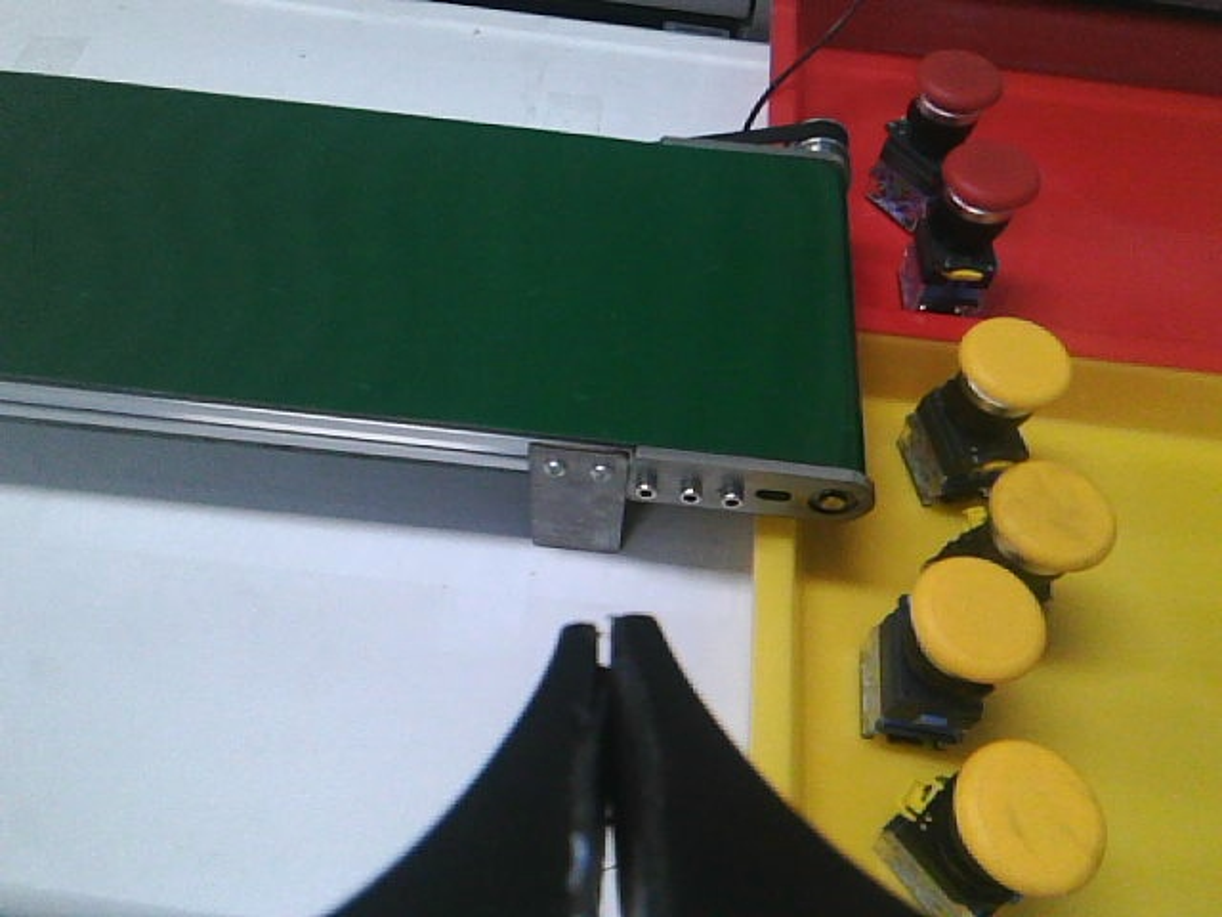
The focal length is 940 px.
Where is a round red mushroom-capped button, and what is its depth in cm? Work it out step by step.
Location: (990, 176)
Endpoints: (944, 176), (1039, 176)
Span in pixels = 1039 - 944 = 95 px
True span ≈ 3.7 cm
Depth = focal length * true span / span in pixels = 940 * 3.7 / 95 = 36.6 cm
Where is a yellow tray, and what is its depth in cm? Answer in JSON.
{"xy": [1121, 696], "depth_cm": 34.0}
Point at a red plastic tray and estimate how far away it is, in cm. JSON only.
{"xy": [1114, 256], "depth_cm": 46.3}
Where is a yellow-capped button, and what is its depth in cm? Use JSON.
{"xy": [1028, 816], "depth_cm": 24.1}
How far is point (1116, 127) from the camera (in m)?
0.522
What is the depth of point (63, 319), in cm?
31.9
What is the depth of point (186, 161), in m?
0.363
